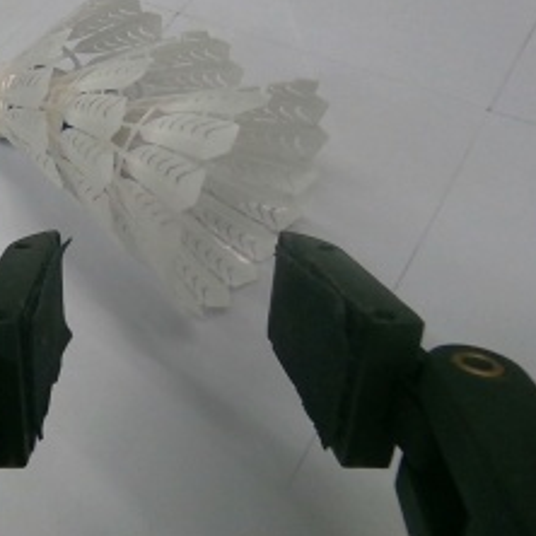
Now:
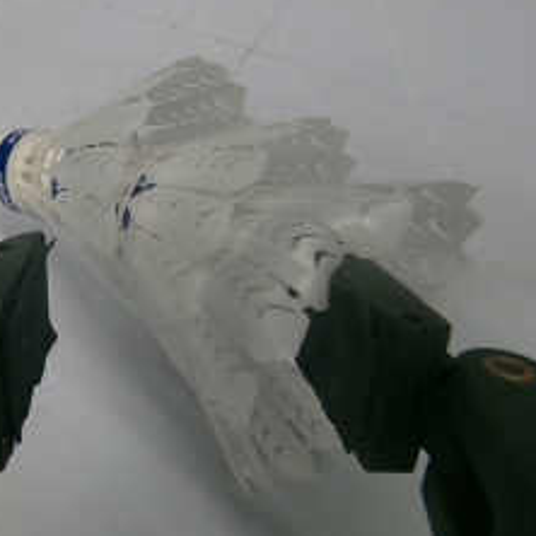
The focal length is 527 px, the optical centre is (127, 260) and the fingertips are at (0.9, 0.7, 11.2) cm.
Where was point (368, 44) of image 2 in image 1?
[269, 10]
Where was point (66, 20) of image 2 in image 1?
out of view
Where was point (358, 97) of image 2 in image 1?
[259, 46]
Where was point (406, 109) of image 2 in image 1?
[294, 55]
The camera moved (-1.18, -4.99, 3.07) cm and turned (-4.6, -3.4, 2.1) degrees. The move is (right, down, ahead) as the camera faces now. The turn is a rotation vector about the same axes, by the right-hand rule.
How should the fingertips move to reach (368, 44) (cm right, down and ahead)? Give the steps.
Match in image 1: (269, 10)
Lens distortion: small
With the camera's turn undone = (269, 10) rotated by (4.6, 3.4, -2.1) degrees = (300, -55)
Disparity in y = -55 - 44 = -99 px
Pixels from centre = -55 - 260 = -315 px
Depth = (focal length * move down - pixels from centre * move ahead) / disparity = (527 * (-4.99) - (-315) * 3.07) / (-99) = (-2629.73 - (-967.05)) / (-99) = -1662.68 / (-99) = 16.8 cm
Right of the camera = (x - centre x) * depth / focal length = (368 - 127) * 16.8 / 527 = 7.7 cm
Down from the camera = (y - centre y) * depth / focal length = (44 - 260) * 16.8 / 527 = -6.9 cm
From the fingertips = (right, down, depth) - fingertips = (7.7, -6.9, 16.8) - (0.9, 0.7, 11.2) = (6.8, -7.6, 5.6) cm
Is that point where the fingertips would close? no
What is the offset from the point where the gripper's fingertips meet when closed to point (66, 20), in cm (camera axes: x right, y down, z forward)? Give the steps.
Match in image 1: out of view, so can't triangulate
Depth ~ 20.4 cm
Right of the camera = (x - centre x) * depth / focal length = (66 - 127) * 20.4 / 527 = -2.4 cm
Down from the camera = (y - centre y) * depth / focal length = (20 - 260) * 20.4 / 527 = -9.3 cm
From the fingertips = (right, down, depth) - fingertips = (-2.4, -9.3, 20.4) - (0.9, 0.7, 11.2) = (-3.3, -10.0, 9.2) cm
Is that point where the fingertips would close? no
